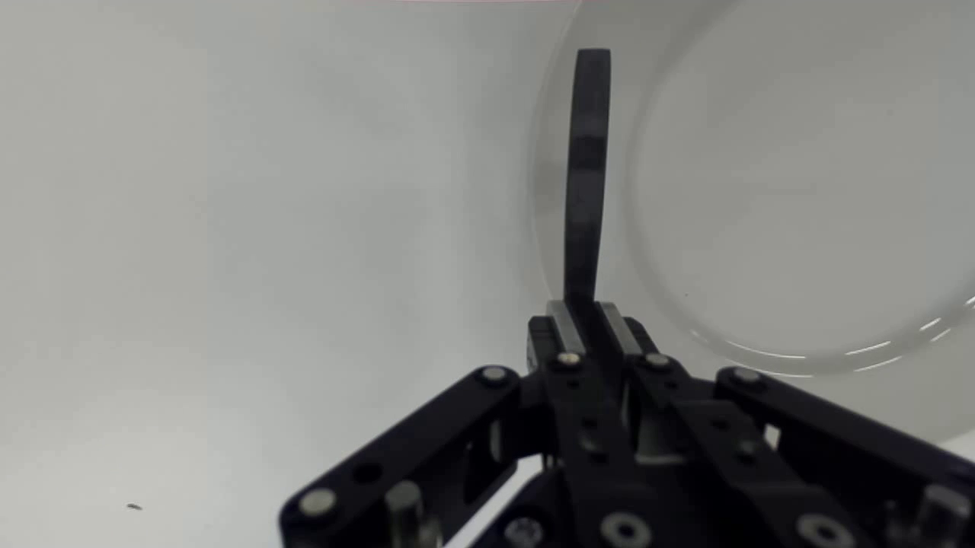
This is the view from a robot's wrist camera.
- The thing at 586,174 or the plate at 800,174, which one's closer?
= thing at 586,174
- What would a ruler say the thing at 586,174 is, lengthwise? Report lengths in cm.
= 7.9
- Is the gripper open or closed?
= The gripper is closed, or very nearly so.
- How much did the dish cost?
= Can't tell from the photo.
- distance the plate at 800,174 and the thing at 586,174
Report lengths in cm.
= 11.3
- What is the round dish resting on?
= A pale, plain surface.
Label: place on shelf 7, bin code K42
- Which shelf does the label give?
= Shelf 7.
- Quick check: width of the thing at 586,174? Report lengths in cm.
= 1.2
